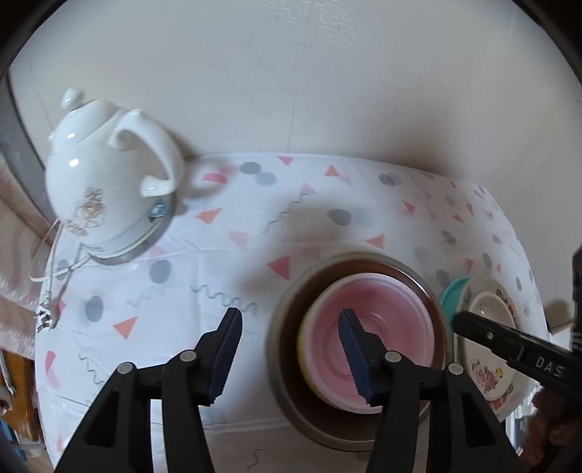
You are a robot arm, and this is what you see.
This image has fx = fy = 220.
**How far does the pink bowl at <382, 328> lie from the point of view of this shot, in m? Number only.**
0.201

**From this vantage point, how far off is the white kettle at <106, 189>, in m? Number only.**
0.148

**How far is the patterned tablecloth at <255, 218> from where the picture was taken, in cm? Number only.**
26.7

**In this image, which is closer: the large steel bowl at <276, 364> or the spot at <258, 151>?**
large steel bowl at <276, 364>

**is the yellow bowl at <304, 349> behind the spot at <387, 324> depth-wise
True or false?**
False.

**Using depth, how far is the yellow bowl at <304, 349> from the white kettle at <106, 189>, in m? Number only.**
0.221

